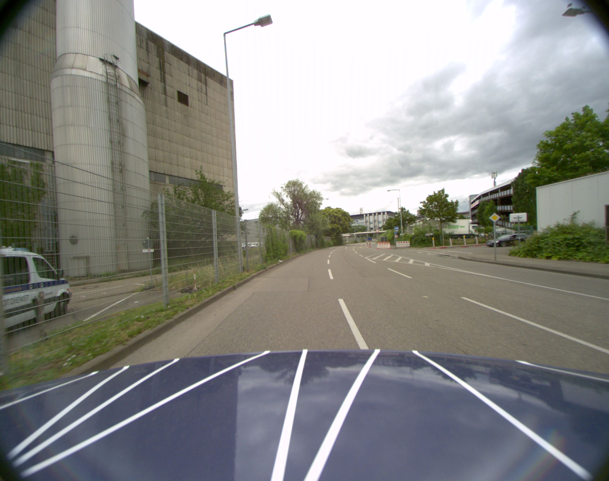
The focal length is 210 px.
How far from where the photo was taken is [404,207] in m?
45.6

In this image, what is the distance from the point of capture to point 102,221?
16.9 meters

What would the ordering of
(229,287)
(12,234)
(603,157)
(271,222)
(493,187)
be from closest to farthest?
(229,287), (603,157), (12,234), (271,222), (493,187)

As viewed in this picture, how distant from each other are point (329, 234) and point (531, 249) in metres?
50.1

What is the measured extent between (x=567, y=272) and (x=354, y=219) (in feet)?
210

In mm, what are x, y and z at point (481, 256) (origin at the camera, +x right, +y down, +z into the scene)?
(13375, 1004, 16299)

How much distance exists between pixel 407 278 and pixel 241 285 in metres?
6.60

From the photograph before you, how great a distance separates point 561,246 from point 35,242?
35030 mm

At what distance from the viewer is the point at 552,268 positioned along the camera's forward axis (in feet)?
32.3

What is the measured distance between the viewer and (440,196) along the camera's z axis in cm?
3314

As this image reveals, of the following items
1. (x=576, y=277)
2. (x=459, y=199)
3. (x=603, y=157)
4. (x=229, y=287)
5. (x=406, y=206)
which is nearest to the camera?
(x=229, y=287)

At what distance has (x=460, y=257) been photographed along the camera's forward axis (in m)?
16.5

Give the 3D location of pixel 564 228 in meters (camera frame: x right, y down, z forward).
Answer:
(15.10, -0.81, 12.49)

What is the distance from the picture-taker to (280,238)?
18.1 meters

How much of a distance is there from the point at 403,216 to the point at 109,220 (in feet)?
147

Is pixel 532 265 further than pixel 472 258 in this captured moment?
No

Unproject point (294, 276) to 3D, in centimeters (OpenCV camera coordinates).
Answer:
(-55, 161, 1028)

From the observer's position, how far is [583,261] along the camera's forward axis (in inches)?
418

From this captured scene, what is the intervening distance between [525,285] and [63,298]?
37.3 feet

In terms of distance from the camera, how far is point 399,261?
50.2 ft

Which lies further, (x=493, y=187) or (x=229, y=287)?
(x=493, y=187)

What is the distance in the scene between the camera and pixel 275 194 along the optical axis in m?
45.5
